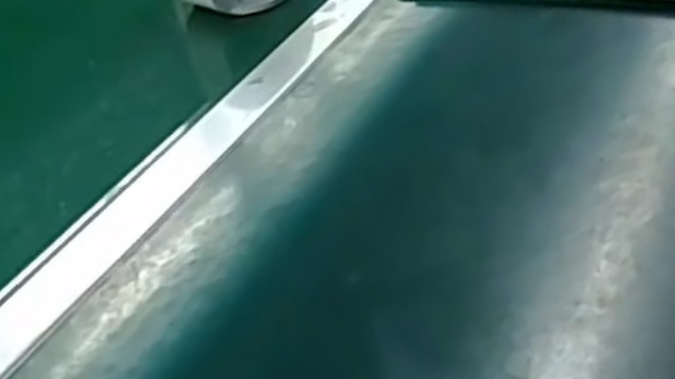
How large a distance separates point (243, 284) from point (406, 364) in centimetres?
11.1

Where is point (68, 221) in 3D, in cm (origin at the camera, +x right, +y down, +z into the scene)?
(-16.5, 2.0, 57.2)

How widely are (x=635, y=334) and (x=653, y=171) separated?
0.437 ft

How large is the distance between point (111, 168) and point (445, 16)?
0.284m

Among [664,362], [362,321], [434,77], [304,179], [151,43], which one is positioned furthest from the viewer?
[151,43]

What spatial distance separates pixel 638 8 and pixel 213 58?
1.144 ft

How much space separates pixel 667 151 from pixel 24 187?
41.6cm

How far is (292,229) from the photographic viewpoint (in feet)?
1.743

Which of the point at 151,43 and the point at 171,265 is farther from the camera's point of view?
the point at 151,43

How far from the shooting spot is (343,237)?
0.518 meters

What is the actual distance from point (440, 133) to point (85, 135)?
9.78 inches

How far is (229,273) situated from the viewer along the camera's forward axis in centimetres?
51.0

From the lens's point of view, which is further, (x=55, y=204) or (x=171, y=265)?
(x=55, y=204)

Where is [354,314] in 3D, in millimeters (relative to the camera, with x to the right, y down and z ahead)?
(10, 67, 473)

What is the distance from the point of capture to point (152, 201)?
1.862 feet

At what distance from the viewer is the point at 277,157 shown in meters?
0.585

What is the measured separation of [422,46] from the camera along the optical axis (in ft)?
2.195

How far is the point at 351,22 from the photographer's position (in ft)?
2.350

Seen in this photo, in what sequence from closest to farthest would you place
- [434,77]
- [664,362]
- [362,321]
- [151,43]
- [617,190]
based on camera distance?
[664,362] < [362,321] < [617,190] < [434,77] < [151,43]

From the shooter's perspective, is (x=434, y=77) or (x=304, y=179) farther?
(x=434, y=77)

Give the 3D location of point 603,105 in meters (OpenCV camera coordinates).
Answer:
(0.185, -0.058, 0.592)

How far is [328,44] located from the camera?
697 millimetres

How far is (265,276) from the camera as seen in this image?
19.86 inches
